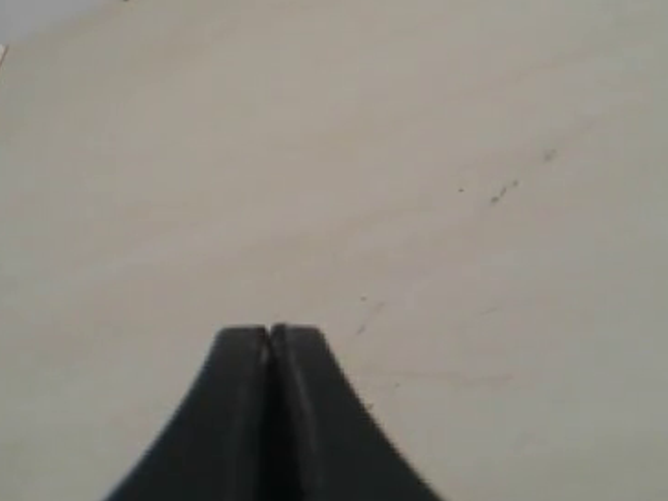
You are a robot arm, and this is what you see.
[request] camera to point (102, 326) distance pls
Report lengths in centimetres. Tell me briefly.
[reply] The camera sees point (102, 326) at a depth of 41.5 cm.
[request] What's the range from the camera to point (238, 374)? Report lengths in centimetres. Tell me briefly.
[reply] The estimated depth of point (238, 374) from the camera is 10.1 cm.
[request] What distance is point (490, 13) from the camera at? Report lengths in centimetres. Tell me briefly.
[reply] The camera sees point (490, 13) at a depth of 45.2 cm.
[request] What depth does the camera see point (409, 58) at? Report lengths in centimetres. Tell me briefly.
[reply] The camera is separated from point (409, 58) by 45.5 cm.
[request] Say which is nearer to the lens: point (512, 354) or point (611, 69). Tell me briefly.
[reply] Between point (611, 69) and point (512, 354), the nearer to the camera turns out to be point (512, 354).
